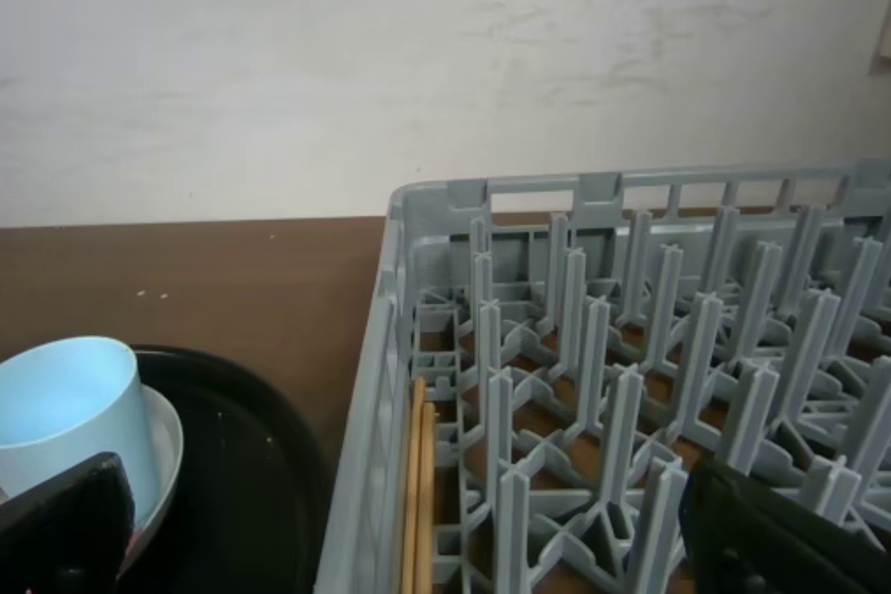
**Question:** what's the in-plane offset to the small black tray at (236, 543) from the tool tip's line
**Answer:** 8.1 cm to the left and 16.7 cm down

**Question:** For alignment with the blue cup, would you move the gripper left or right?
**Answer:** left

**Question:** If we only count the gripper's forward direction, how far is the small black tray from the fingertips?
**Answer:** 12.9 cm

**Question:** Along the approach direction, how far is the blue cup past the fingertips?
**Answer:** 15.6 cm

